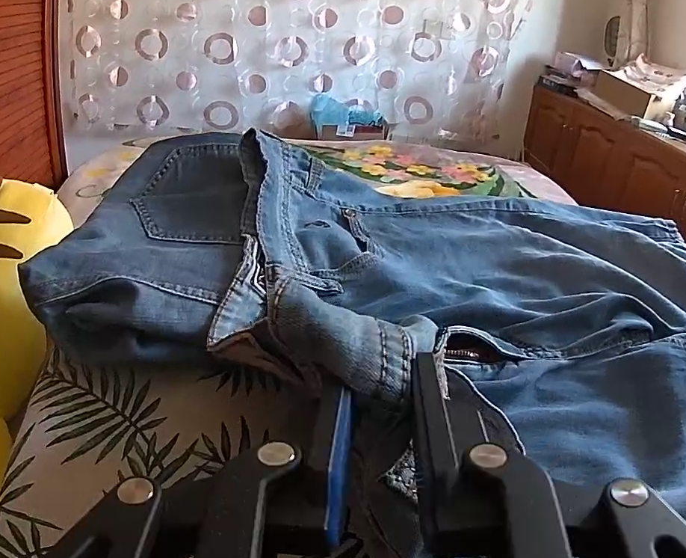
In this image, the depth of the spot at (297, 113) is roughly 194.0 cm.
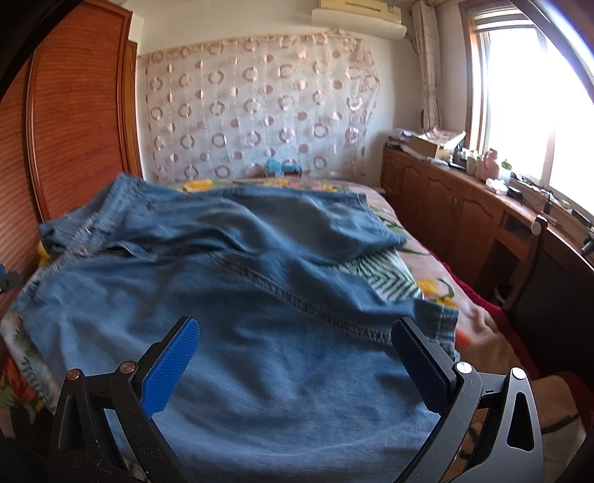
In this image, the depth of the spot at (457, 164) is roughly 125.5 cm.
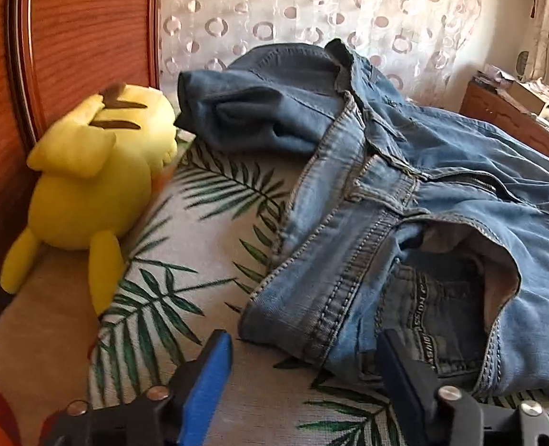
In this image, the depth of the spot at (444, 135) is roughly 29.7 cm.
